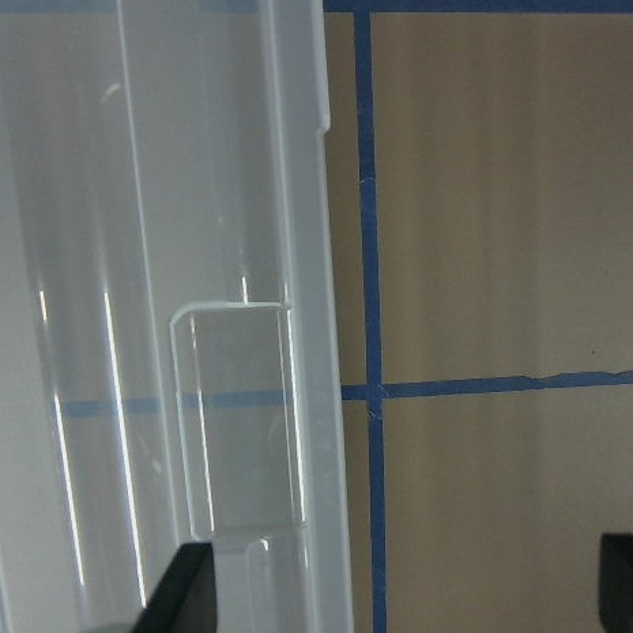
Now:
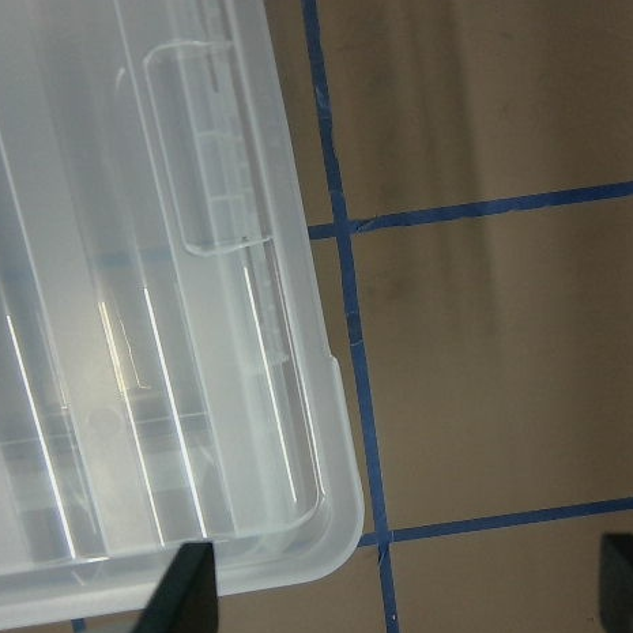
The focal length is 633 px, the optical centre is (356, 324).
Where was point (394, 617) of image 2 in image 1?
out of view
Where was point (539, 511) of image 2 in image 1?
out of view
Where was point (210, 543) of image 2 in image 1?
on the gripper
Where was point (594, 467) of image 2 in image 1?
out of view
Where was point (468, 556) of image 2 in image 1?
out of view
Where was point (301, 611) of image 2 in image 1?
out of view
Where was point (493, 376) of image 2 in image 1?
hidden
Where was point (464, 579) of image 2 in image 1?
out of view
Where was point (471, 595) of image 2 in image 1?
out of view
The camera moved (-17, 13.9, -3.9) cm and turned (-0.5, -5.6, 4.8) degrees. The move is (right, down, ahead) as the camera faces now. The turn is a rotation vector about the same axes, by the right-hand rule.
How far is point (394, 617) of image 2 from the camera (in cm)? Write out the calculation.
In image 1: out of view, so can't triangulate
Depth by eye ≈ 50.4 cm
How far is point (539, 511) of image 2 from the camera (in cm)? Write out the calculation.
In image 1: out of view, so can't triangulate
Depth by eye ≈ 49.3 cm
